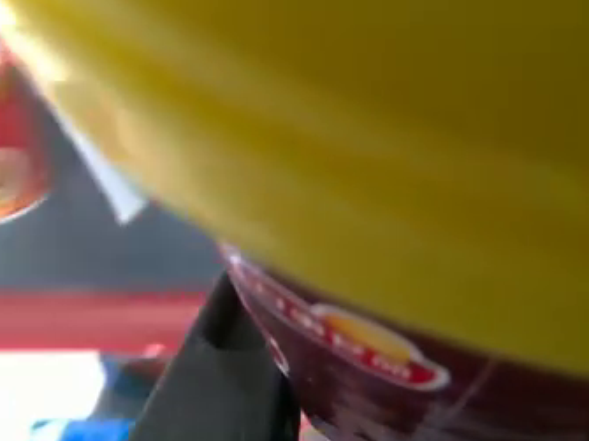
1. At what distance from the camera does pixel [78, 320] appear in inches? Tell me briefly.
Somewhere near 15.2in.
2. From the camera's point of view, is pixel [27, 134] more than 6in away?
Yes
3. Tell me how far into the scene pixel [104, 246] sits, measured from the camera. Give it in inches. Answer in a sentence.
The depth is 15.6in.
